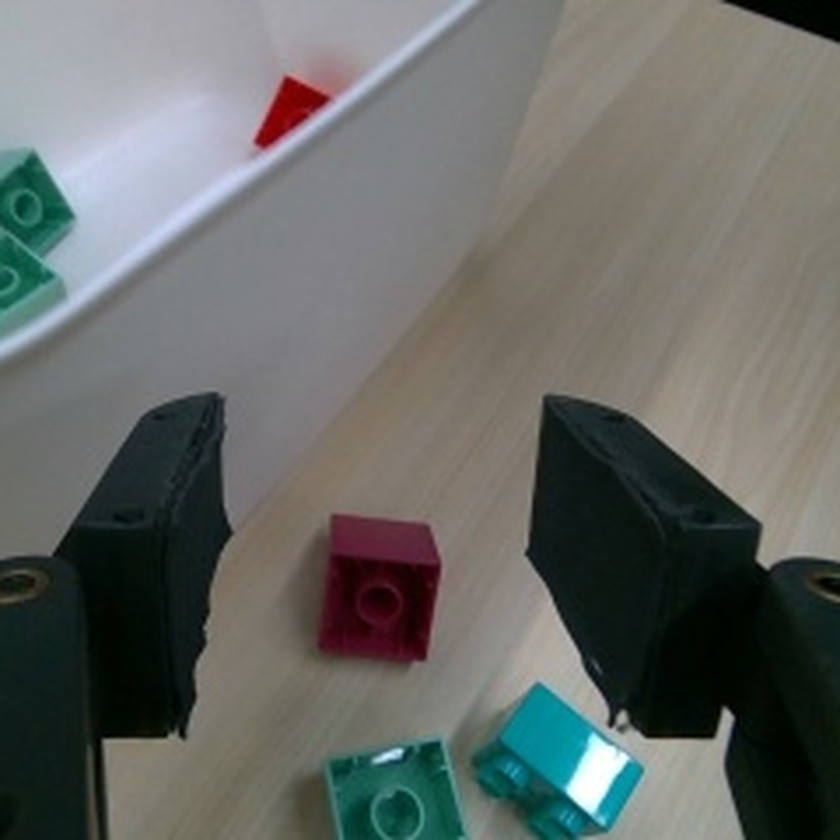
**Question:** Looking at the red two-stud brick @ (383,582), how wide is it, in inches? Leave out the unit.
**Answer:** 1.3

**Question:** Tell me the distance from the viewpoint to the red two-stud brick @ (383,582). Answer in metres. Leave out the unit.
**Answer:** 0.214

